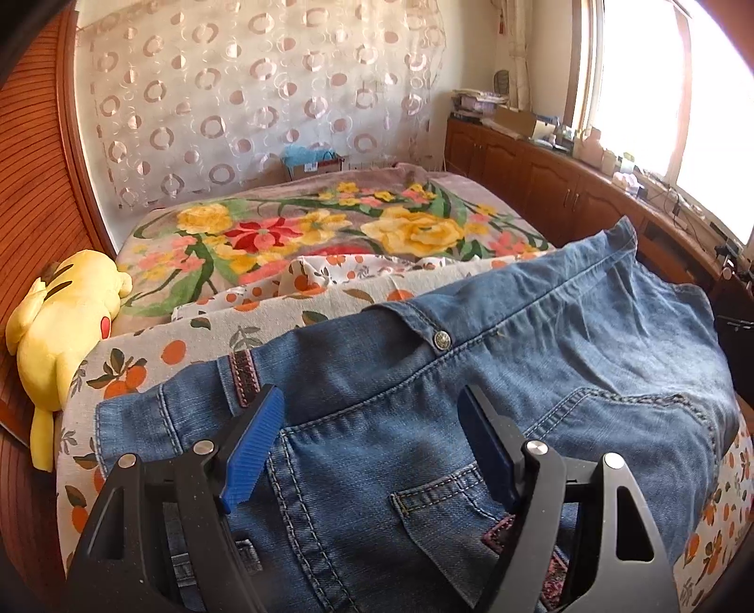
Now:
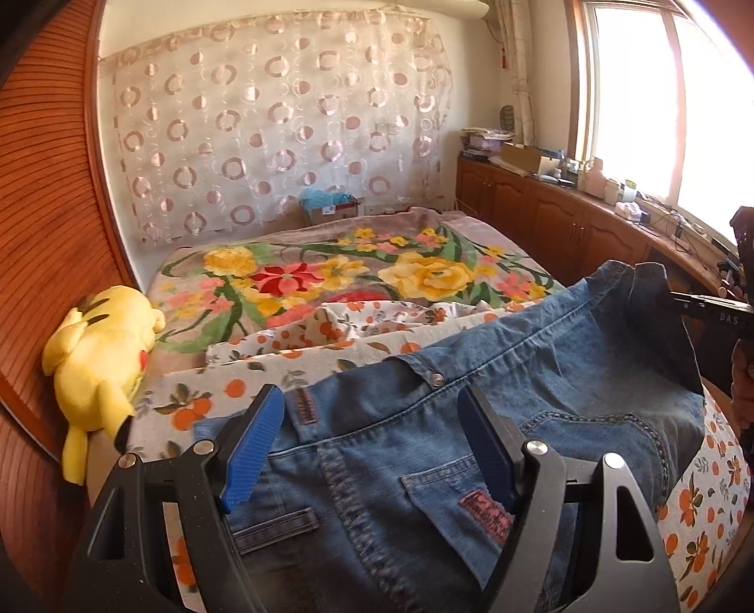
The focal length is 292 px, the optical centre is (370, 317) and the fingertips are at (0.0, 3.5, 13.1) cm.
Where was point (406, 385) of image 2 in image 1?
[397, 348]
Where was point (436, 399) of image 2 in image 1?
[440, 369]
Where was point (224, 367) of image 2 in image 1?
[164, 326]
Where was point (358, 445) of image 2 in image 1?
[324, 440]
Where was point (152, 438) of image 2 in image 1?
[84, 419]
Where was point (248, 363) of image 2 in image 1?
[192, 320]
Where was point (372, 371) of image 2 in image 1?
[347, 327]
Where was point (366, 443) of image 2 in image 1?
[336, 438]
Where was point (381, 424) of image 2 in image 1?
[358, 408]
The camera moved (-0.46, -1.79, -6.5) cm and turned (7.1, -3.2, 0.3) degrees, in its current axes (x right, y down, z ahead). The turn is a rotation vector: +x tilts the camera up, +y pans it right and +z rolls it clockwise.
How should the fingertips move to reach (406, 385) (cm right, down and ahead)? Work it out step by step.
Same point in image 1: (397, 348)
Lens distortion: small
Corrected for the turn = (397, 348) rotated by (-7.1, 3.2, -0.3) degrees = (415, 385)
Shift in x = 415 − 406 = 9 px, too small to triangulate
Depth ≈ 18.8 cm
Right of the camera = (x − centre x) × depth ÷ focal length = (406 − 370) × 18.8 ÷ 292 = 2.3 cm
Down from the camera = (y − centre y) × depth ÷ focal length = (385 − 317) × 18.8 ÷ 292 = 4.4 cm
Offset = (right, down, depth) − fingertips = (2.3, 4.4, 18.8) − (0.0, 3.5, 13.1) = (2.3, 0.9, 5.7) cm
Between the fingers? no
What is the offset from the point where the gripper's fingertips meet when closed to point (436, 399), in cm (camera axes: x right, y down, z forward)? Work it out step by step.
Same point in image 1: (440, 369)
Lens distortion: small
Corrected for the turn = (440, 369) rotated by (-7.1, 3.2, -0.3) degrees = (460, 408)
Shift in x = 460 − 436 = 24 px
Pixels from centre = 460 − 370 = 90 px
Depth = (focal length × move right − pixels from centre × move ahead) ÷ shift = (292 × (-0.46) − 90 × (-6.5)) ÷ 24 = (-134.32 − (-585)) ÷ 24 = 450.68 ÷ 24 = 18.8 cm
Right of the camera ≈ 4.4 cm
Down from the camera ≈ 5.5 cm
Offset = (right, down, depth) − fingertips = (4.4, 5.5, 18.8) − (0.0, 3.5, 13.1) = (4.4, 2.0, 5.7) cm
Between the fingers? no
